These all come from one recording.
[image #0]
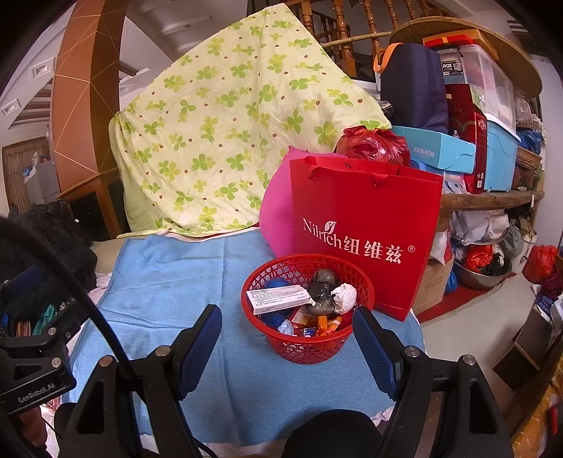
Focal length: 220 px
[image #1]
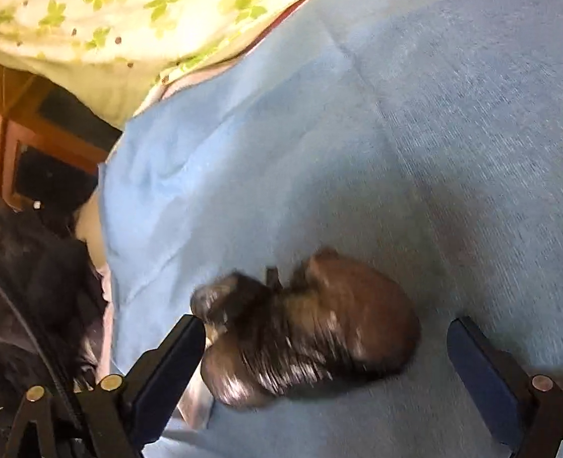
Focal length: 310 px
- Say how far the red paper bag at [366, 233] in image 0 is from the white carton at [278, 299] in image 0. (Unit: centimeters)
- 20.4 centimeters
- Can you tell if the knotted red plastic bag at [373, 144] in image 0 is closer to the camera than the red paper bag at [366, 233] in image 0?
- No
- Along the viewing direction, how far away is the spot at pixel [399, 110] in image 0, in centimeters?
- 56.2 centimeters
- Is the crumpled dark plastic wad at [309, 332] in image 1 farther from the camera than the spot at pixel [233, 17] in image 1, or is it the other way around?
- The spot at pixel [233, 17] in image 1
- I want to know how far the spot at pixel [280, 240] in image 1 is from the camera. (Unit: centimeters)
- 20.0 centimeters
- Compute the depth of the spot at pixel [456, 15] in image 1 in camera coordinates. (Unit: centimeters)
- 14.8 centimeters
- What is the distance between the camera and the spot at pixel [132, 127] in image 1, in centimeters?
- 45.3 centimeters
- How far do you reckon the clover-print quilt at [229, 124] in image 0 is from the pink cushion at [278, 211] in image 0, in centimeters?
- 70.6 centimeters
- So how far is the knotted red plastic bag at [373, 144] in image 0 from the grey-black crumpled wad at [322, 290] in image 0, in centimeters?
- 38.4 centimeters
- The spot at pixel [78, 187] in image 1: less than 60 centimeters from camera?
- No
